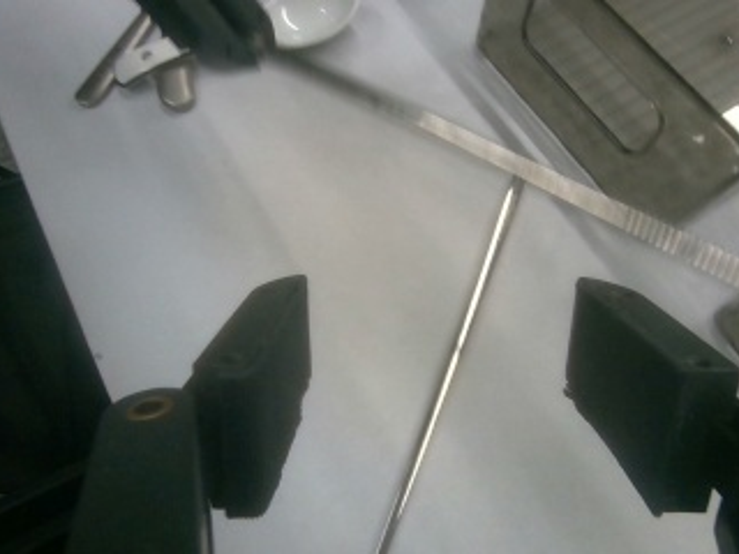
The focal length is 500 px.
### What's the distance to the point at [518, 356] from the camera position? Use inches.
8.6 in

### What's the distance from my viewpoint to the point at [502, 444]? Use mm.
205 mm

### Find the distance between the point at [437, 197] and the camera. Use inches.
9.7 in

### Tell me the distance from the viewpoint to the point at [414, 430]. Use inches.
8.2 in

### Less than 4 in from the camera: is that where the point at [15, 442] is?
no

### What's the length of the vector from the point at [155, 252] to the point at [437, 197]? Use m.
0.135 m

